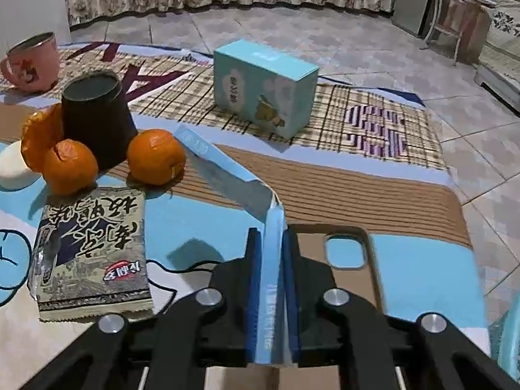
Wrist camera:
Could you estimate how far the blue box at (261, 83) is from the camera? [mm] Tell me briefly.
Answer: The estimated depth of the blue box at (261, 83) from the camera is 310mm.
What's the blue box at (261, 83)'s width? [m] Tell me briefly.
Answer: The blue box at (261, 83) is approximately 0.080m in width.
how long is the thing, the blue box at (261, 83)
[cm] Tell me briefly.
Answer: Physically, the blue box at (261, 83) is about 11.4cm in length.
